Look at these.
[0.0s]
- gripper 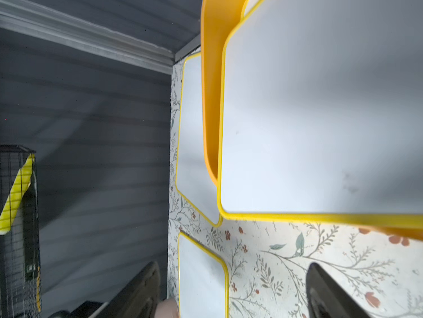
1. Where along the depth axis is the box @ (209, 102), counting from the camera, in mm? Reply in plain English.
235 millimeters or so.
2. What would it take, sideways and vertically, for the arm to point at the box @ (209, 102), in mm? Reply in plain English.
Correction is 34 millimeters to the left and 49 millimeters up.
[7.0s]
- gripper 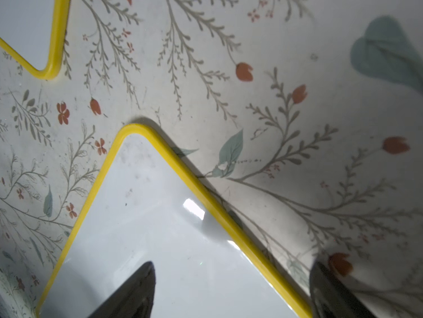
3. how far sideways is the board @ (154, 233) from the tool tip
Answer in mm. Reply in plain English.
57 millimeters to the left, more or less.
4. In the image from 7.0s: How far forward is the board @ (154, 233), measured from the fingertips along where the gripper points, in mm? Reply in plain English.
Roughly 34 millimeters.
